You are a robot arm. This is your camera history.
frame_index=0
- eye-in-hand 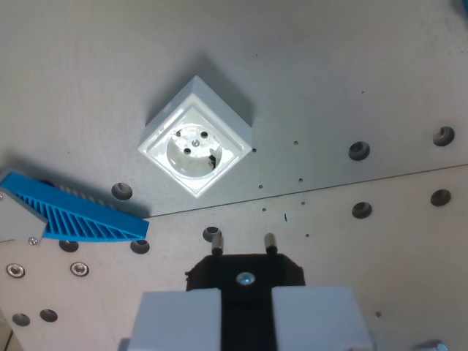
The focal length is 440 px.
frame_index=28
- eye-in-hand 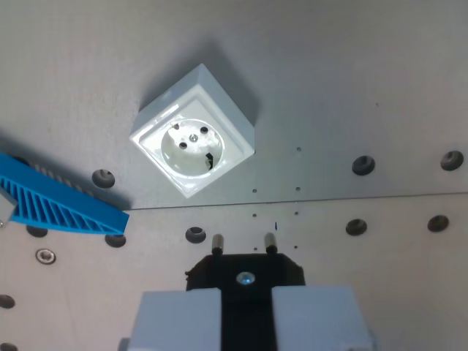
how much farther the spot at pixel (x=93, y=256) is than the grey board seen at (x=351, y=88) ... 7.1 cm
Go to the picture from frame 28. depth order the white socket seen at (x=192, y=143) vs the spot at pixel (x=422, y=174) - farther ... The spot at pixel (x=422, y=174)
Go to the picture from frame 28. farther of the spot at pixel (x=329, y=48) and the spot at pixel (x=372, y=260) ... The spot at pixel (x=372, y=260)
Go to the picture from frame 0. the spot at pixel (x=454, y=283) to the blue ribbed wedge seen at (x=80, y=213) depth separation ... 8.9 cm
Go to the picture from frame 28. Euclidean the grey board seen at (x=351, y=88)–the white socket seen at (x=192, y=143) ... 12.2 cm
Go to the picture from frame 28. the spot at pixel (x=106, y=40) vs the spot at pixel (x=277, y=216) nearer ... The spot at pixel (x=106, y=40)
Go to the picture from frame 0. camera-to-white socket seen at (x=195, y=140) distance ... 34.0 cm
